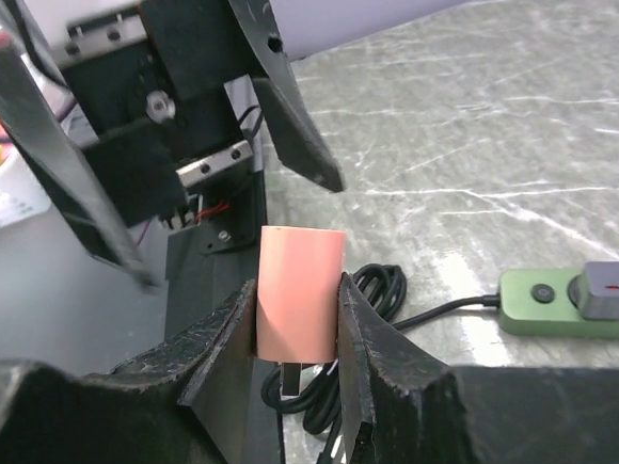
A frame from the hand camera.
Can you tell if the spot at pixel column 212, row 239 is closer to the camera than the spot at pixel column 283, row 260? Return a boolean.
=> False
How far does the camera sit from the spot at pixel column 158, row 257 (centimetres)? Leave out the unit.
=> 50.7
Work out whether the spot at pixel column 590, row 209 or the spot at pixel column 192, row 443 is the more distant one.
=> spot at pixel column 590, row 209
Find the depth of the spot at pixel column 328, row 0. [centimetres] Leave out the unit.
=> 65.7
the depth at the spot at pixel column 403, row 118 (centimetres)? Leave out the unit.
=> 52.5
How far apart are the spot at pixel column 283, row 260 and the spot at pixel column 590, row 209 in real space, point to point (centimetres)? Leave out the unit.
=> 37.1
